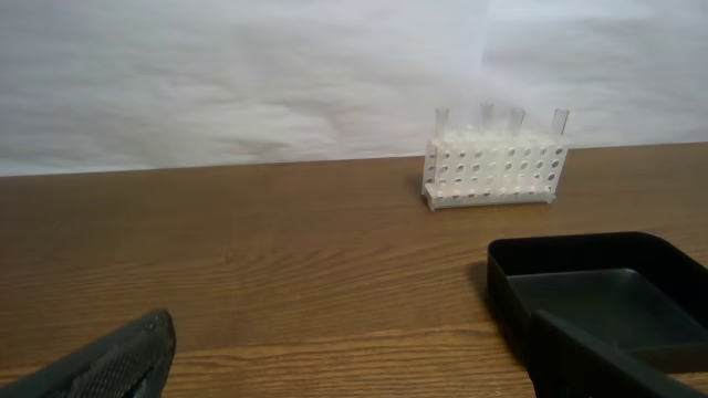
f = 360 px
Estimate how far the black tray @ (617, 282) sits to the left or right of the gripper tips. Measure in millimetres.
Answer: 260 mm to the right to line up with the black tray @ (617, 282).
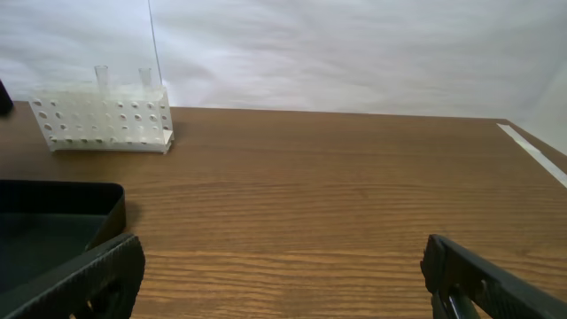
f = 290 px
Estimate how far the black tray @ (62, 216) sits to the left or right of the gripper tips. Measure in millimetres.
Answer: 256 mm to the left to line up with the black tray @ (62, 216).
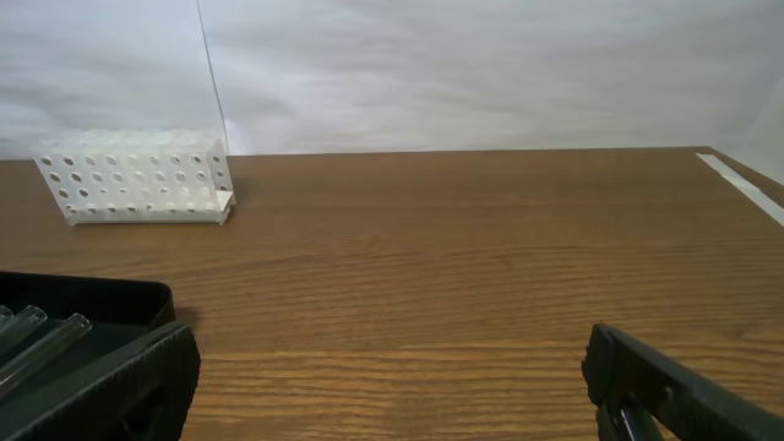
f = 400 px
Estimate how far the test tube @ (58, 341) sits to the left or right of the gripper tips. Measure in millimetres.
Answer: 262 mm to the left to line up with the test tube @ (58, 341).
